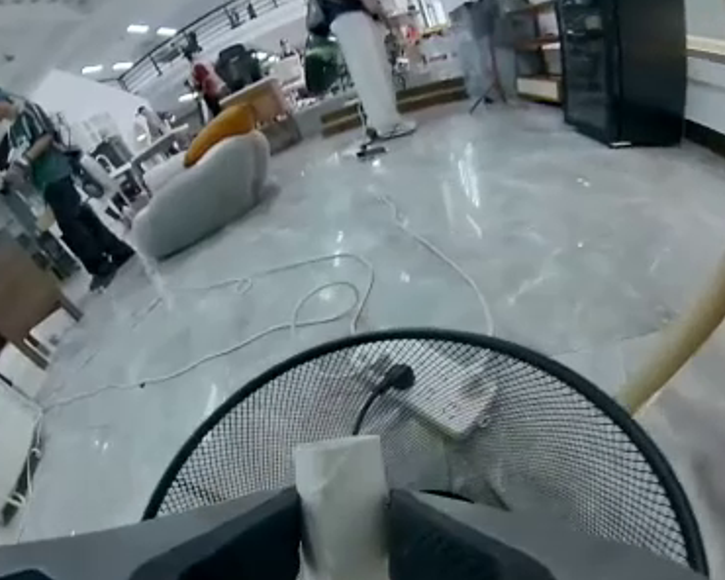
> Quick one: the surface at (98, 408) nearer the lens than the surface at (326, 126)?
Yes.
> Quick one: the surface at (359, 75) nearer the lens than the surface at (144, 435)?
No.
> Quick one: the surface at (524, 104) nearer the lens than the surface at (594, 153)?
No.
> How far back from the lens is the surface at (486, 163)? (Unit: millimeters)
About 1054 mm.
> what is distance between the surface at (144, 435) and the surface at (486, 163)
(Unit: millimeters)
About 1340 mm.
